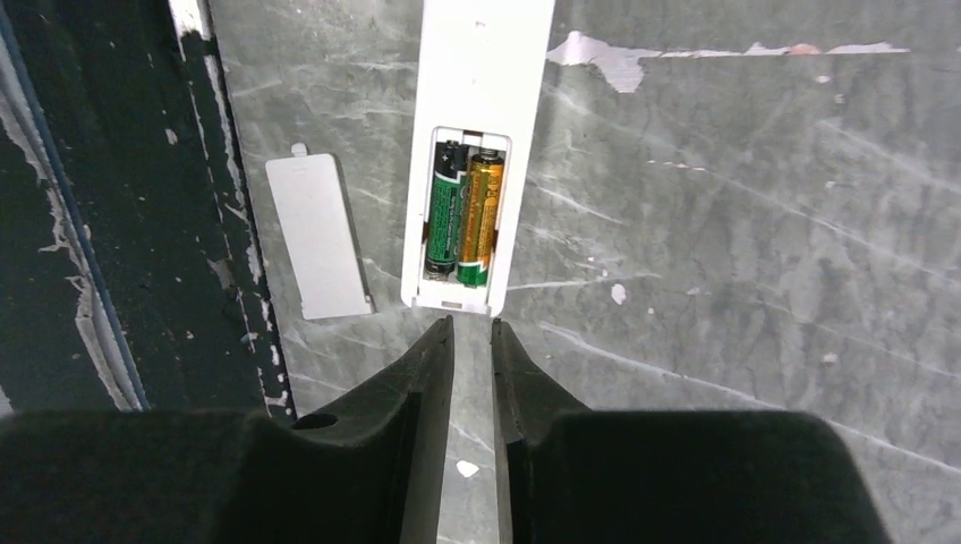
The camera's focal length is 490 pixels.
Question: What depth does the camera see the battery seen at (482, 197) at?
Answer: Maybe 15 cm.

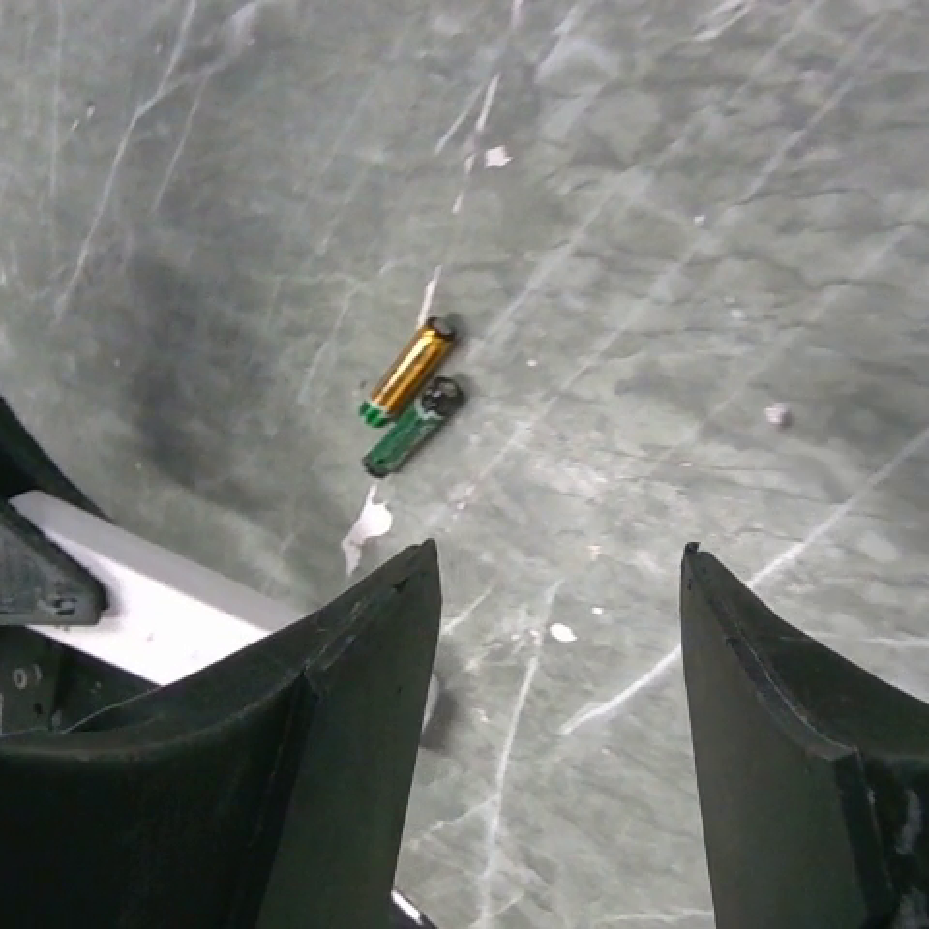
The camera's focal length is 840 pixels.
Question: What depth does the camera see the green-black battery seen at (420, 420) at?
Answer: Maybe 26 cm.

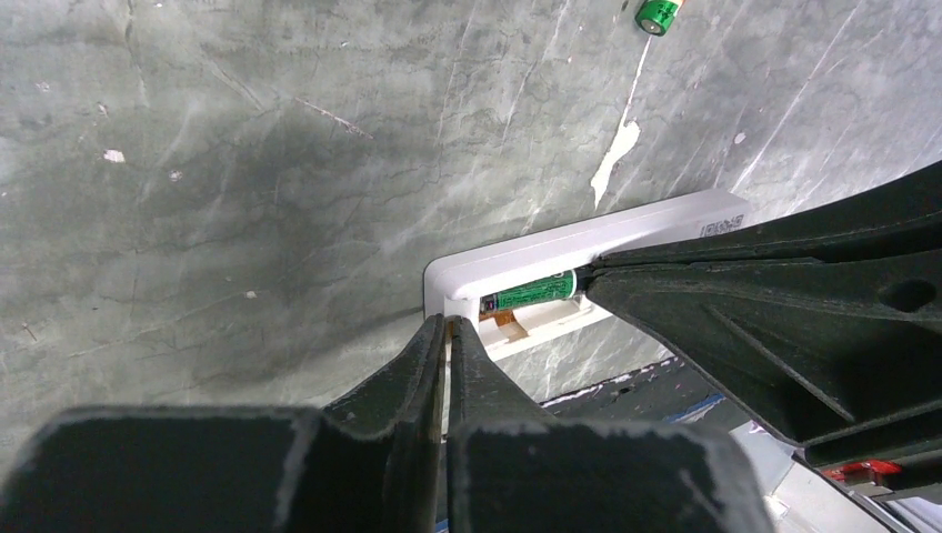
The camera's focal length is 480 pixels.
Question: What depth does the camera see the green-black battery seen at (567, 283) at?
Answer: Maybe 16 cm.

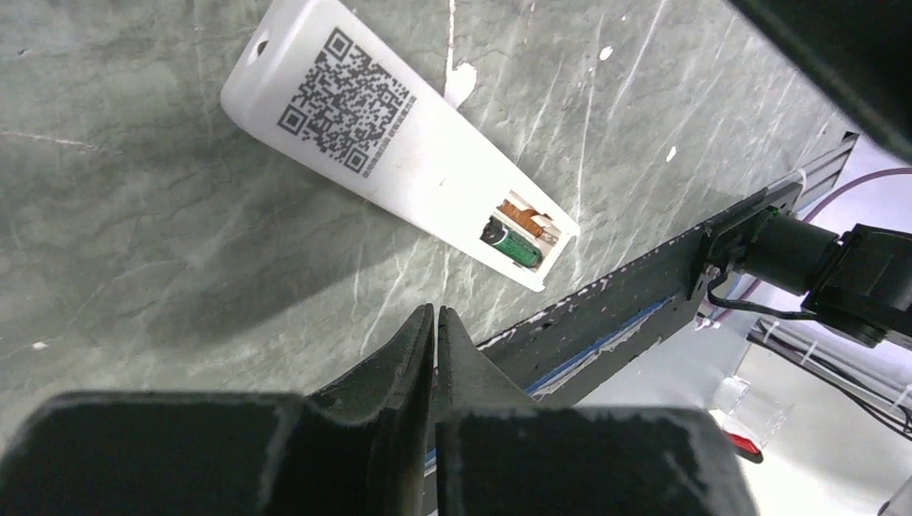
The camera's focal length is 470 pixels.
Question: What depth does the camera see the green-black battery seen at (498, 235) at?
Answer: Maybe 17 cm.

